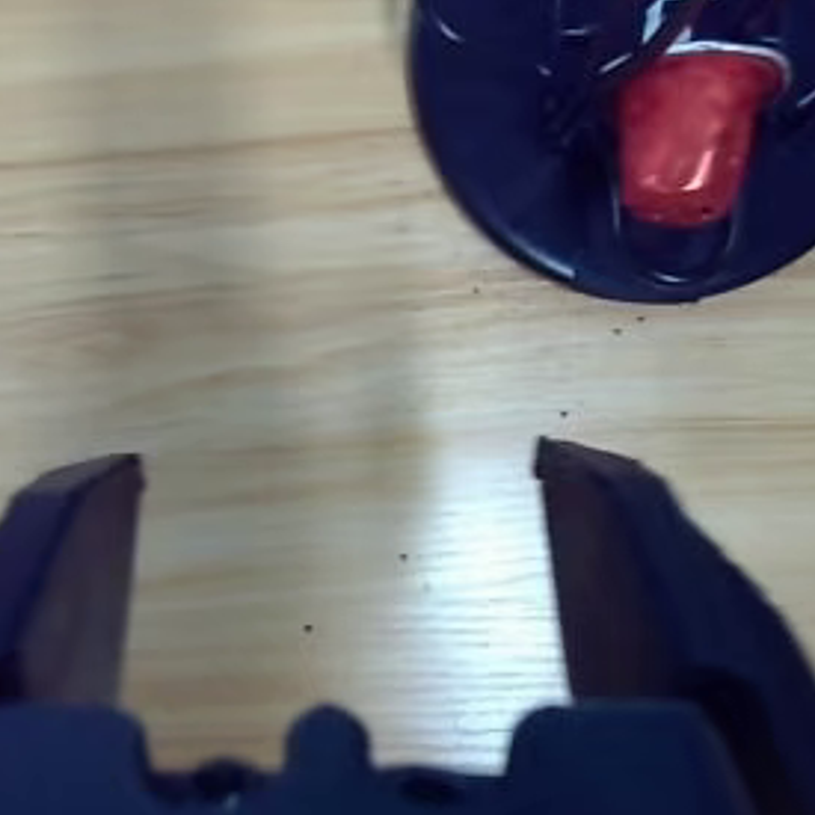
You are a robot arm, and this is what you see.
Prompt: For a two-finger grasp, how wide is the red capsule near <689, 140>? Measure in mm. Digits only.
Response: 26

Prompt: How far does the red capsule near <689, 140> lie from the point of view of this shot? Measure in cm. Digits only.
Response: 16.0

